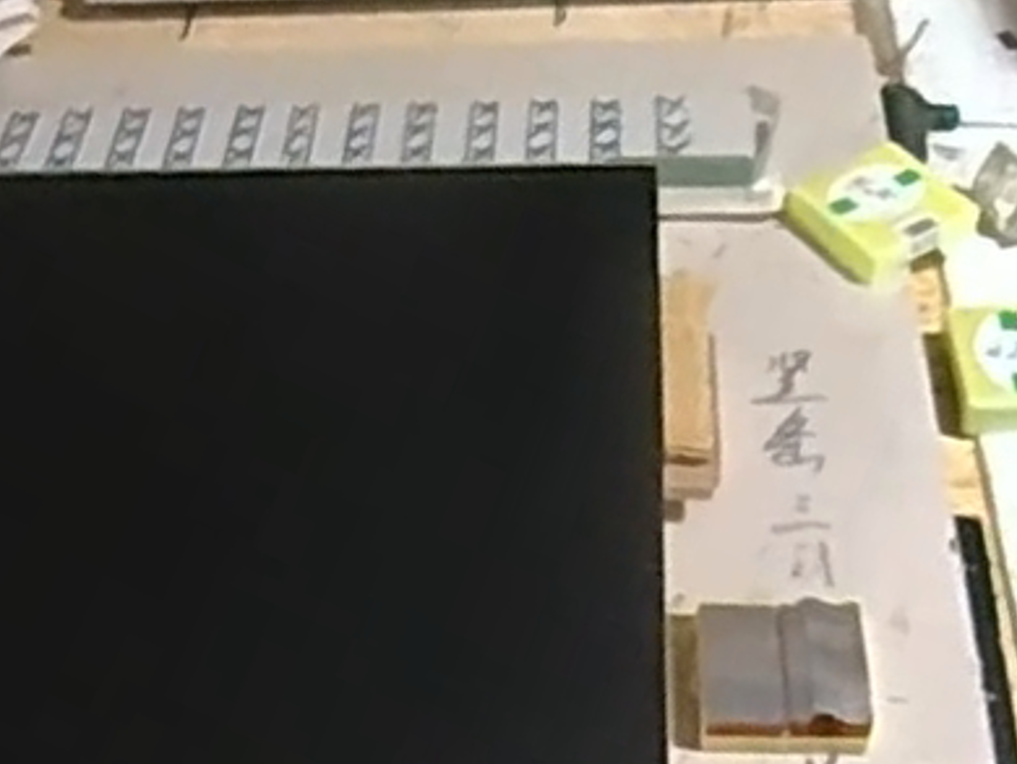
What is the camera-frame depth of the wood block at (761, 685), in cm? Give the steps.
Opposite edges: (672, 675), (871, 675)
True span across the line of sight: about 7.6 cm
Span in the image = 871 - 672 = 199 px
Focal length: about 1600 px
Distance from the camera = focal length * true span / span in the image = 1600 * 7.6 / 199 = 61.1 cm
